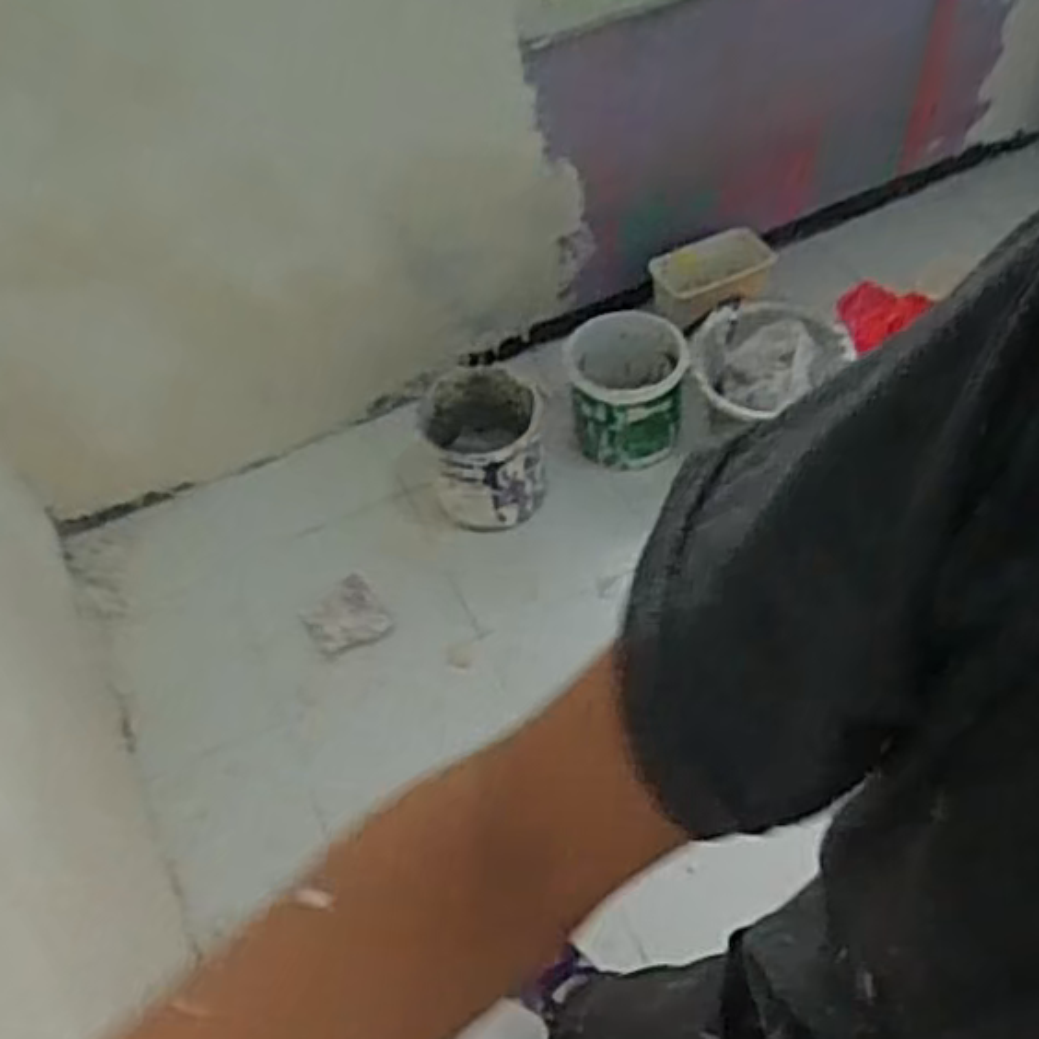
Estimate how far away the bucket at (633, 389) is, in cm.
194.8
